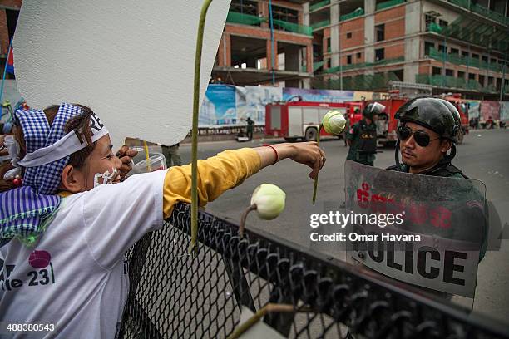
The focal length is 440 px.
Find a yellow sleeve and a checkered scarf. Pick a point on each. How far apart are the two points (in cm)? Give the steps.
Yellow sleeve: pixel (210, 177), depth ~ 141.3 cm
Checkered scarf: pixel (45, 140), depth ~ 149.4 cm
Gap across the image ~ 58.1 cm
Depth gap = 149.4 - 141.3 = 8.1 cm
Distance = sqrt(gap across the image**2 + depth gap**2) = sqrt(58.1**2 + 8.1**2) = 58.7 cm
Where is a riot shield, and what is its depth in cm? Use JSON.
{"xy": [417, 228], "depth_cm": 177.1}
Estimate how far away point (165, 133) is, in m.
1.748
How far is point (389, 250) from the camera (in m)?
1.861
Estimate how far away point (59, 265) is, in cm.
145.7
